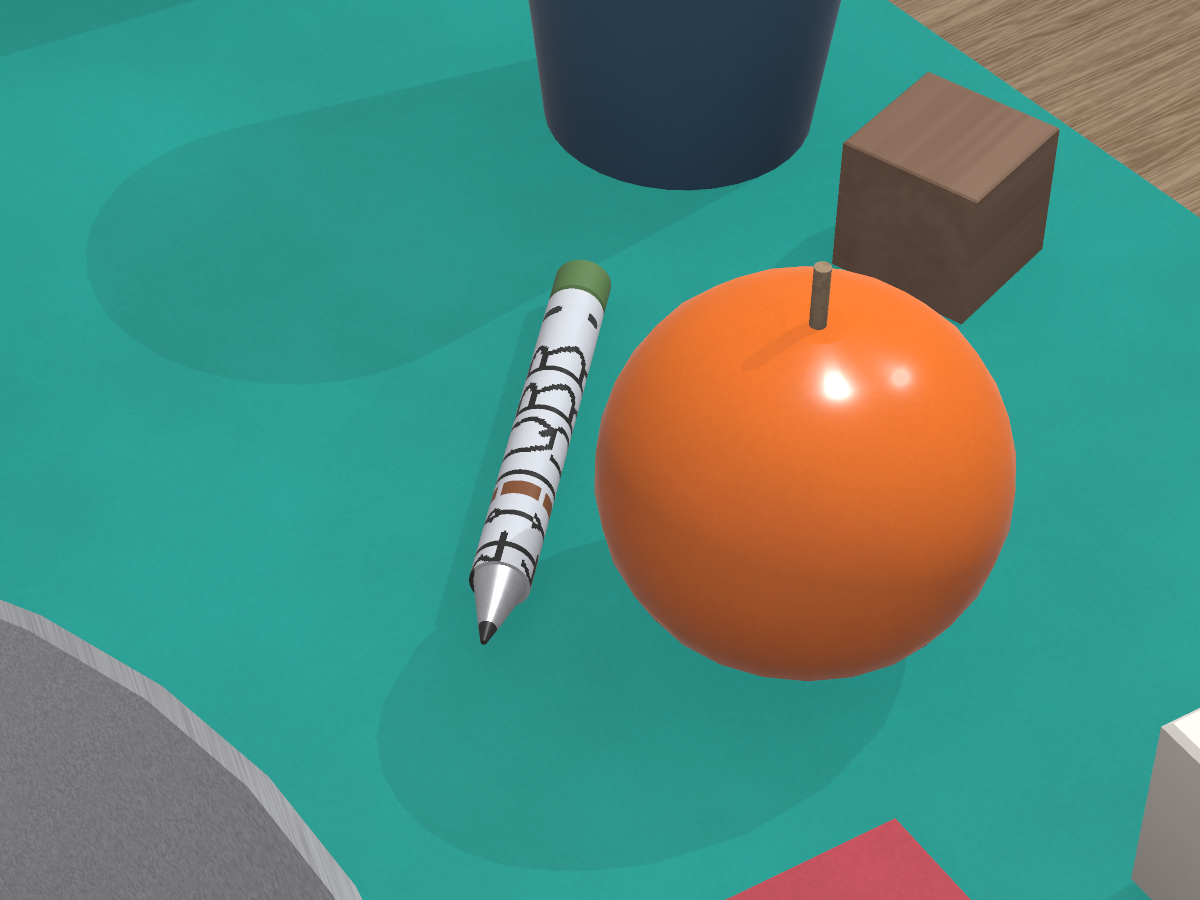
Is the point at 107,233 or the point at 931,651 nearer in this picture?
the point at 931,651

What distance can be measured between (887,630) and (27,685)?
0.118 m

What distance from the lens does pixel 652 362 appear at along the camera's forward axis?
1.543 feet

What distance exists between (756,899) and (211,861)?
8.1cm

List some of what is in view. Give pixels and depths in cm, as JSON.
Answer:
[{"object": "cube", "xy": [944, 195], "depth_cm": 53.9}]

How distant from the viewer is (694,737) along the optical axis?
48.1 centimetres

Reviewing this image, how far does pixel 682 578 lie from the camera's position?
463mm

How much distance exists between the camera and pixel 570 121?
0.578m

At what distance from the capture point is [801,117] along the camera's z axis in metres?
0.580

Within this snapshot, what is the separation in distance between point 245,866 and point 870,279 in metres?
0.131

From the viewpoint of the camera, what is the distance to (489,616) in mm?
490

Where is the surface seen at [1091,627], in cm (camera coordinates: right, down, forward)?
(7.3, 2.7, 50.0)

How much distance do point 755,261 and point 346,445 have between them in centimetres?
8.2

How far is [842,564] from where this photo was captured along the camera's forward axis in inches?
17.93

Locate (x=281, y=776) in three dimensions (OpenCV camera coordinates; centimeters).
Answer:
(-4.5, 4.6, 47.4)

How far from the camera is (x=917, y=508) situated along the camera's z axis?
45.6 cm

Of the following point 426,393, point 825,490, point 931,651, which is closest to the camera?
point 825,490

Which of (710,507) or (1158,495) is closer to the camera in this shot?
(710,507)
